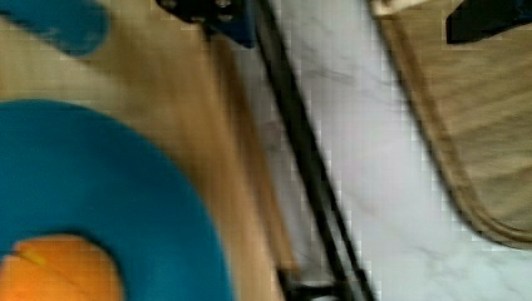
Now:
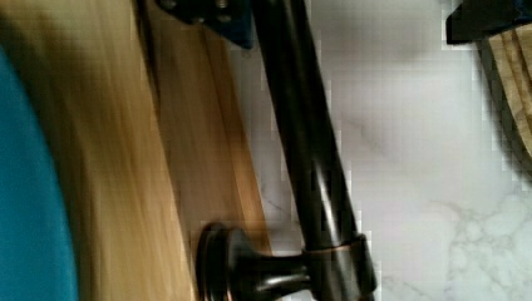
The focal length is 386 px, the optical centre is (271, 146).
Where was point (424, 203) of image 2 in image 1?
[404, 249]
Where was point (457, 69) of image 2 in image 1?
[417, 158]
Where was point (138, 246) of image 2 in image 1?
[250, 279]
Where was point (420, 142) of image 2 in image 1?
[398, 207]
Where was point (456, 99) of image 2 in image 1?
[418, 178]
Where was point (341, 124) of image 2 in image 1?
[345, 197]
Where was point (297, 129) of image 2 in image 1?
[323, 210]
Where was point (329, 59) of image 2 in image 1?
[333, 153]
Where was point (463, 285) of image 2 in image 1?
out of view
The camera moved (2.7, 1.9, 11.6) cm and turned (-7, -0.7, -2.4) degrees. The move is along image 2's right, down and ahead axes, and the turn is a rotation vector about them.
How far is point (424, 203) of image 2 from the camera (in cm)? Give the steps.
In image 1: (404, 249)
Lens distortion: small
Corrected for the turn = (404, 249) rotated by (7, 0.7, 2.4) degrees = (402, 206)
Shift in x = 402 − 424 = -22 px
Pixels from centre = 402 − 271 = 131 px
Depth = (focal length × move right − pixels from centre × move ahead) ÷ shift = (386 × 2.7 − 131 × 11.6) ÷ (-22) = (1042.2 − 1519.6) ÷ (-22) = -477.4 ÷ (-22) = 21.7 cm
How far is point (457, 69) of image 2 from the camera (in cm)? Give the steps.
In image 1: (417, 158)
Lens distortion: small
Corrected for the turn = (417, 158) rotated by (7, 0.7, 2.4) degrees = (423, 117)
Shift in y = 117 − 69 = 48 px
Pixels from centre = 117 − 146 = -29 px
Depth = (focal length × move down − pixels from centre × move ahead) ÷ shift = (386 × 1.9 − (-29) × 11.6) ÷ 48 = (733.4 − (-336.4)) ÷ 48 = 1069.8 ÷ 48 = 22.3 cm
